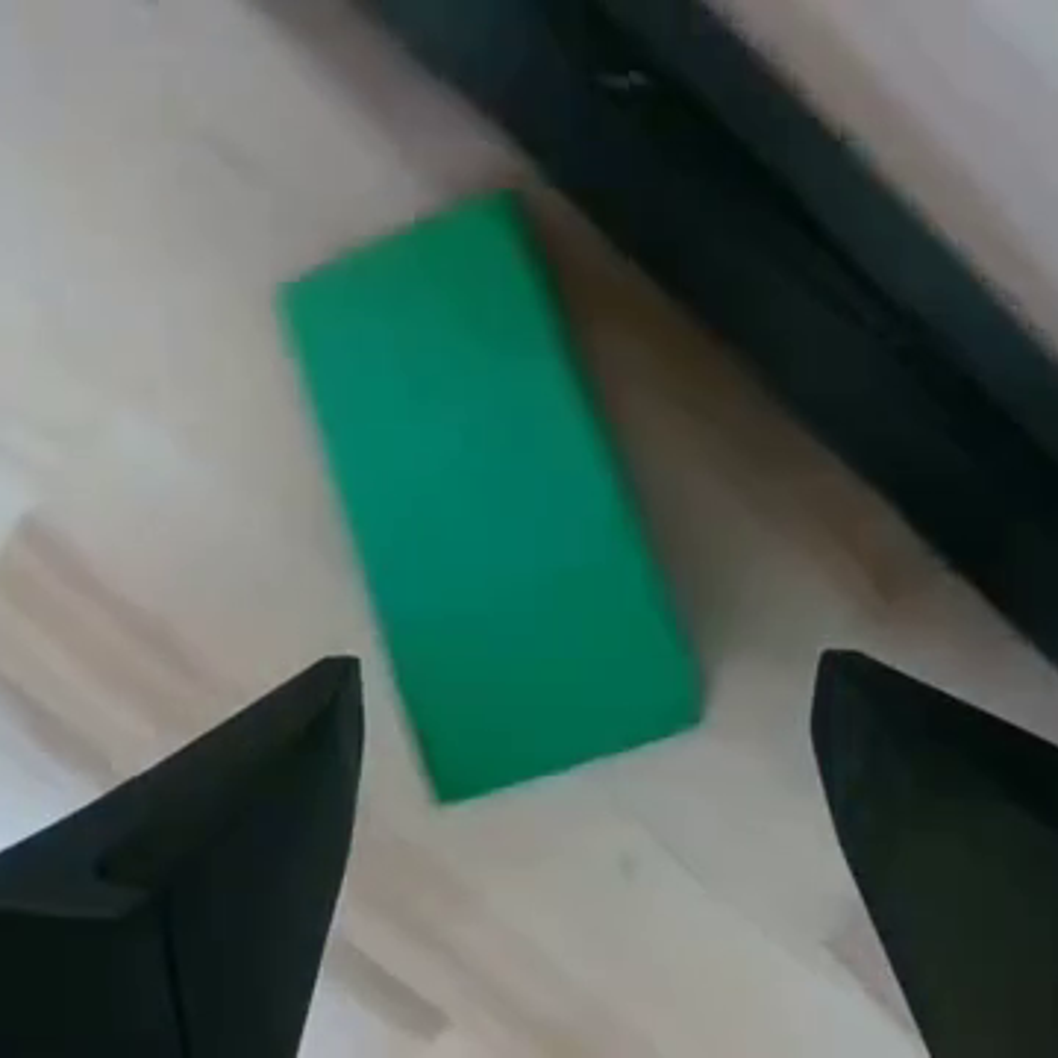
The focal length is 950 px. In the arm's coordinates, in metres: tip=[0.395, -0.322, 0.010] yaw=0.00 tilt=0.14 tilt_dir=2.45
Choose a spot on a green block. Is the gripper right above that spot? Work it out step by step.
Green block: pixel (542, 662)
Going straight down, the gripper lands at: (590, 694)
Error right in the image ≈ -0.005 m
Error up in the image ≈ 0.008 m
Image right, in the arm's axes = (cos(yaw), sin(yaw)) = (cos(0.00), sin(0.00)) = (1.000, 0.000)
Image up, in the arm's axes = (-sin(yaw), cos(yaw)) = (0.000, 1.000)
Move = error right · image right + error up · image up = -0.005 · (1.000, 0.000) + 0.008 · (0.000, 1.000) = (-0.005, 0.008) m
Goal = tip + move = (0.395, -0.322) + (-0.005, 0.008) = (0.390, -0.314) m
Length of the move = √((-0.005)² + 0.008²) = 0.009 m
Lined up (within 0.02 m)? 0.009 < 0.02, so yes
